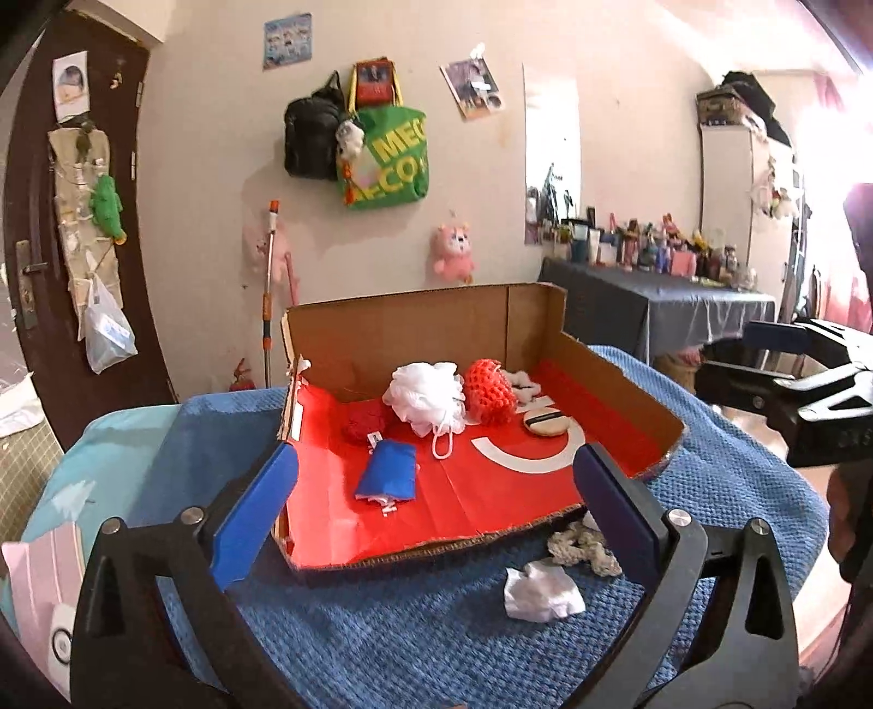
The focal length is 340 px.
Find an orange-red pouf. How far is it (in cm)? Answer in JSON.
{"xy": [489, 395], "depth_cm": 37.1}
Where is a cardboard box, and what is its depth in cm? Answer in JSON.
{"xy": [356, 341], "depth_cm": 39.8}
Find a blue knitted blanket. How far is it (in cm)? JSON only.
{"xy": [423, 634], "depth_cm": 16.4}
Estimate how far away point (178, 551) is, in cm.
4.8
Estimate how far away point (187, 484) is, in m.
0.266
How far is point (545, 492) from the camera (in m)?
0.279
